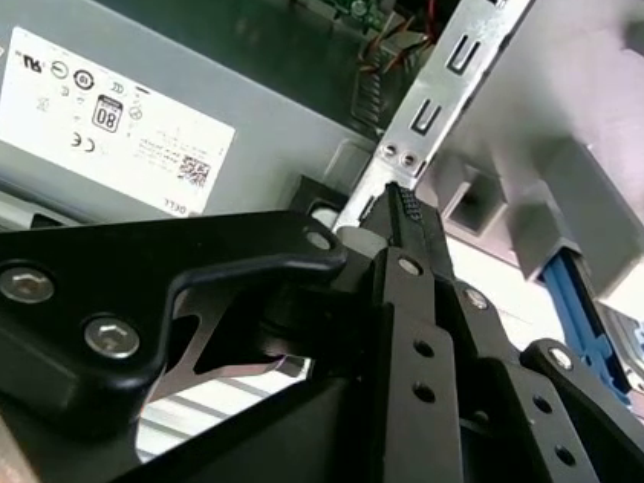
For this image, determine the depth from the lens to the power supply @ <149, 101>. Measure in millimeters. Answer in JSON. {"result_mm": 211}
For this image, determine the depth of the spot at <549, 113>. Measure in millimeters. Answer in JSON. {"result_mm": 350}
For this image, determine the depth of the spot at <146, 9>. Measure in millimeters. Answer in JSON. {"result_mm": 213}
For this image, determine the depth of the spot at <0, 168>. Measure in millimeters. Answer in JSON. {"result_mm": 228}
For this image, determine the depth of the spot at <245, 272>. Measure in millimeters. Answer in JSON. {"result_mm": 99}
